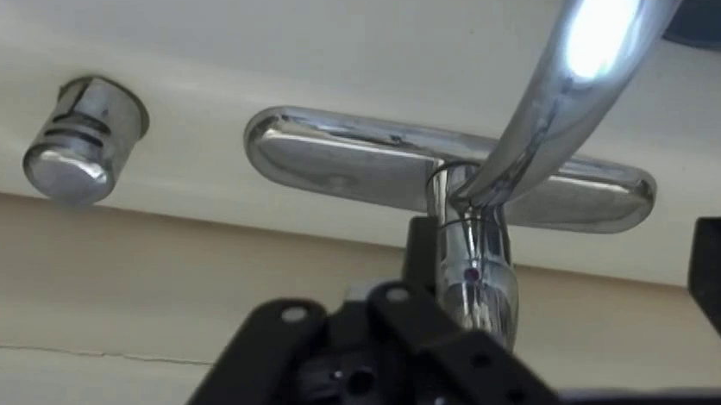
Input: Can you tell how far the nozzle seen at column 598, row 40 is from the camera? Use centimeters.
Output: About 16.2 centimeters.
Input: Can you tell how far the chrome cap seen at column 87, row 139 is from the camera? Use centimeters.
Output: About 30.6 centimeters.
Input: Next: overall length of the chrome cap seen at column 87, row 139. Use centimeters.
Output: About 6.6 centimeters.
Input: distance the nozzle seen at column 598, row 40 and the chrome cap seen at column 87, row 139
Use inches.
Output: About 10.2 inches.
